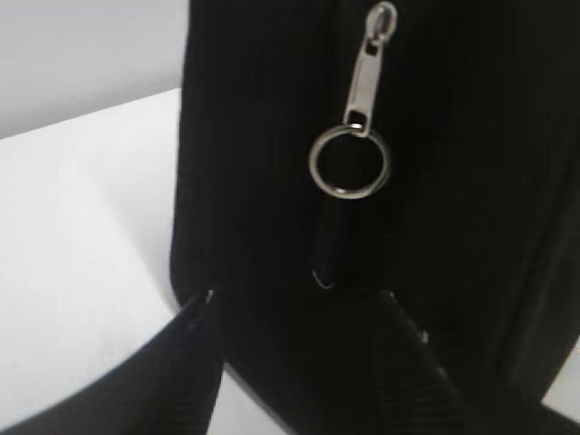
Operator: distance the point at (63, 389) and the point at (24, 198)
Measure in cm.
Robot: 13.9 centimetres.
Operator: For this image, determine the depth of the point at (24, 198). Measure in cm.
Robot: 27.8 centimetres.
Operator: Quick one: the point at (53, 111) or the point at (294, 384), which is farther out from the camera?
Robot: The point at (53, 111).
Operator: How much distance separates the camera from the point at (413, 416)? Measure in cm.
Robot: 8.7 centimetres.
Operator: Tell me how far into the scene the point at (26, 19) sits, measured from the camera. Measure in cm.
Robot: 32.1 centimetres.
Operator: What's the camera depth reading for the point at (100, 246)? Measure in cm.
Robot: 25.1 centimetres.
Operator: Not the pixel distance, the real one: how far is the point at (413, 416) from the point at (26, 19)? Measure in cm.
Robot: 36.0 centimetres.
